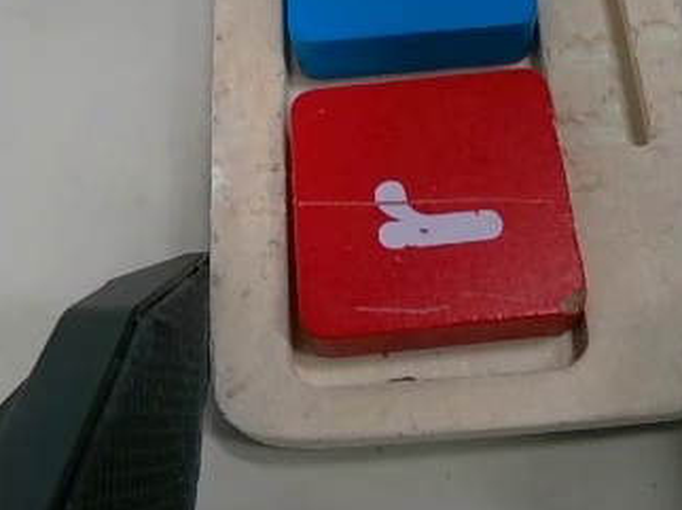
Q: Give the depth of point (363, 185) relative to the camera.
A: 9.9 cm
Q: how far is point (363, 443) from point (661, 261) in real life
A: 4.1 cm
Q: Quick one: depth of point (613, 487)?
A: 9.2 cm
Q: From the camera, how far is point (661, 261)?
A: 9.5 cm
